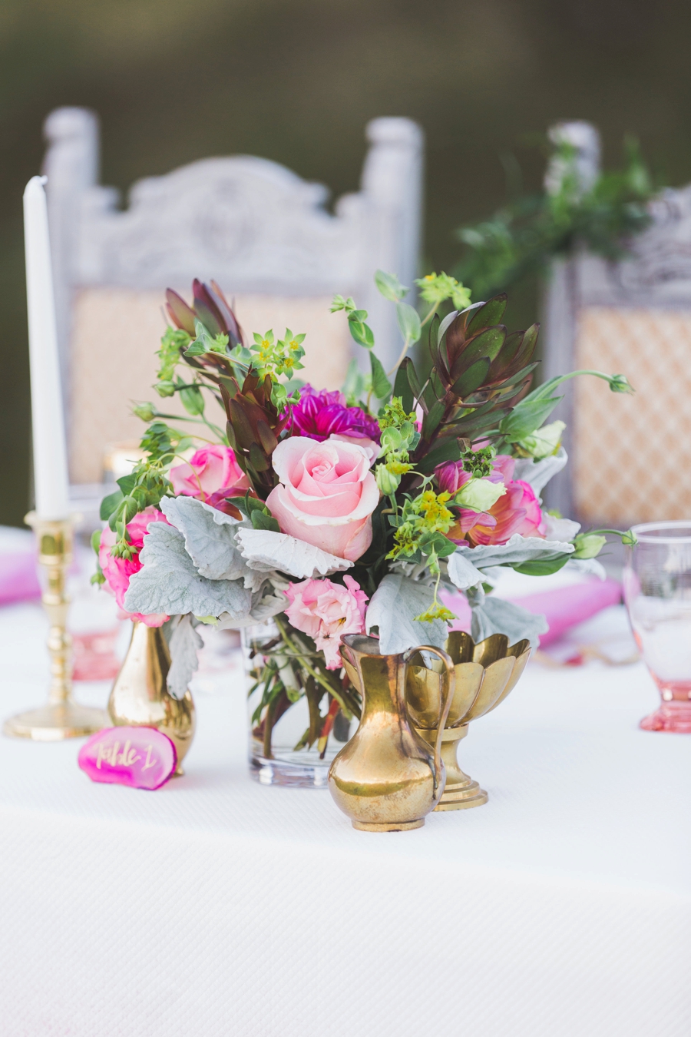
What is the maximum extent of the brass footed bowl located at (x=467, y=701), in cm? Around 11.3 cm long.
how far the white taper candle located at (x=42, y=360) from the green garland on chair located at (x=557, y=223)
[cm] ~110.3 cm
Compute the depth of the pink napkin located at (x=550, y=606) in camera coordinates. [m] About 1.471 m.
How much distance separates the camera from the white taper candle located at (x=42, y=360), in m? I'd estimate 1.249 m.
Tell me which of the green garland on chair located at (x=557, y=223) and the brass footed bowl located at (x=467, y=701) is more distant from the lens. the green garland on chair
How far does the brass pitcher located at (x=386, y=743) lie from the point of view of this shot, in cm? I'd say 102.0 cm.
